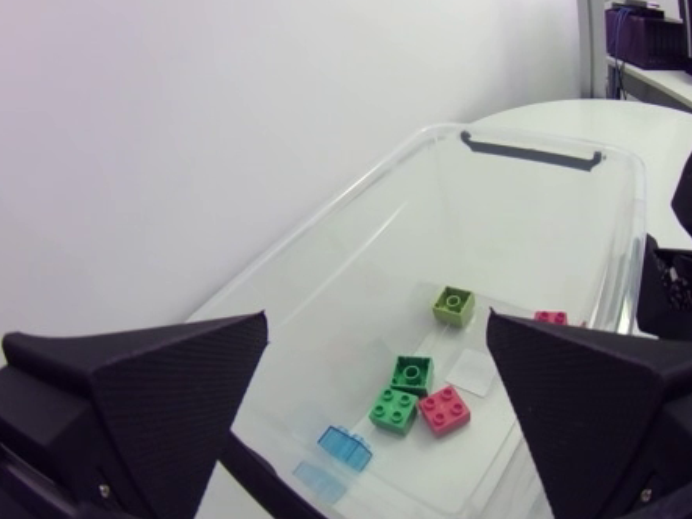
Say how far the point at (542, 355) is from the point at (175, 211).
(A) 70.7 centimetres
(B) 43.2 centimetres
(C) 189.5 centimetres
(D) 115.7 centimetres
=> B
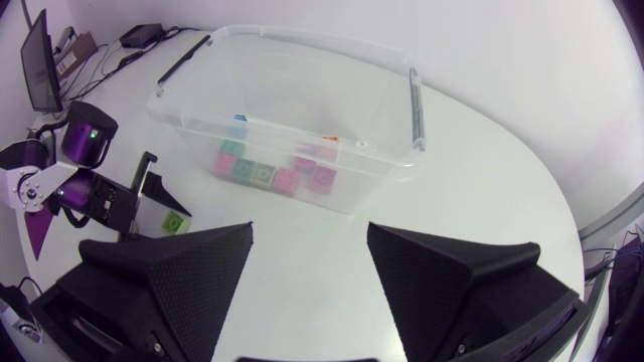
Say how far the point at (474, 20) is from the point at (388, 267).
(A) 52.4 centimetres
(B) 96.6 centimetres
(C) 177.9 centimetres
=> A
